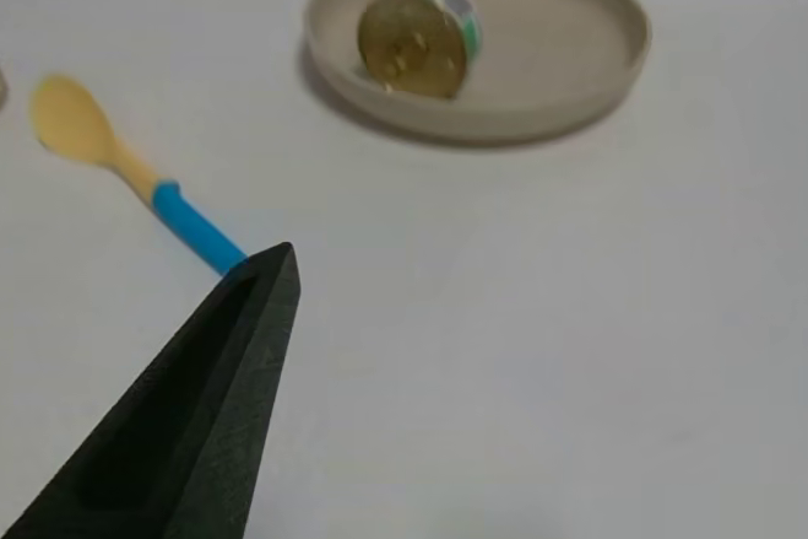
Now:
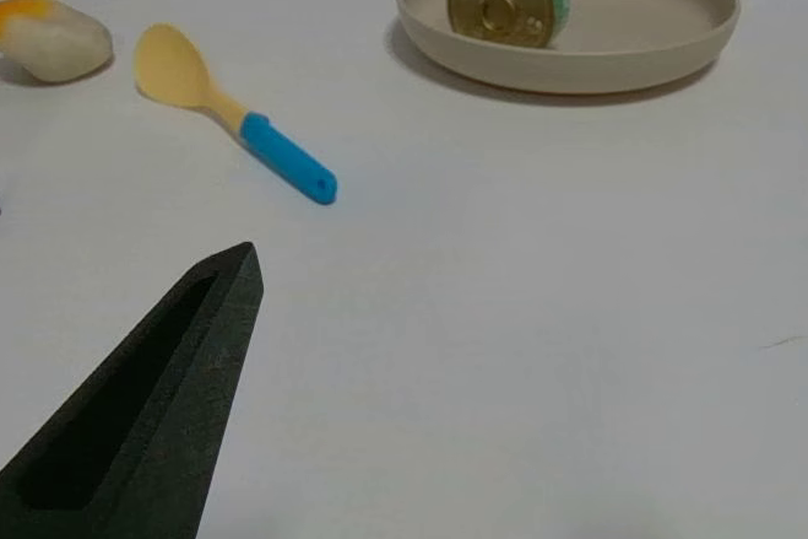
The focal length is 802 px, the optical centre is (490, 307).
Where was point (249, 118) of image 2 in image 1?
[160, 188]
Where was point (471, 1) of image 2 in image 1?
[382, 39]
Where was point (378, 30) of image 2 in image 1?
[286, 49]
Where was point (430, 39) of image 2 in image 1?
[342, 83]
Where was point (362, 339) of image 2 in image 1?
[287, 455]
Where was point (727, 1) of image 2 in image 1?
[640, 29]
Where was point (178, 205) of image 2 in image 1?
[92, 294]
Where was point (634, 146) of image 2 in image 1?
[547, 201]
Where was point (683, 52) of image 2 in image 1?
[598, 97]
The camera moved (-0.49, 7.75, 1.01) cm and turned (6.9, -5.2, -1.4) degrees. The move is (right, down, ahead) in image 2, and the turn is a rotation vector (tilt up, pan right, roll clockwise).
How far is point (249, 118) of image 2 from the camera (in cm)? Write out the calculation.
Same point in image 1: (160, 188)
Lens distortion: small
With the camera's turn undone = (160, 188) rotated by (-6.9, 5.2, 1.4) degrees = (247, 281)
Parallax in y = 281 - 118 = 163 px
Pixels from centre = 281 - 307 = -26 px
Depth = (focal length * move down - pixels from centre * move ahead) / parallax = (802 * 7.75 - (-26) * 1.01) / 163 = (6215.5 - (-26.26)) / 163 = 6241.76 / 163 = 38.3 cm
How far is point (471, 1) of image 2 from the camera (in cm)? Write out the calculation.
Same point in image 1: (382, 39)
Lens distortion: small
With the camera's turn undone = (382, 39) rotated by (-6.9, 5.2, 1.4) degrees = (463, 143)
Parallax in y = 143 - 1 = 142 px
Pixels from centre = 143 - 307 = -164 px
Depth = (focal length * move down - pixels from centre * move ahead) / parallax = (802 * 7.75 - (-164) * 1.01) / 142 = (6215.5 - (-165.64)) / 142 = 6381.14 / 142 = 44.9 cm
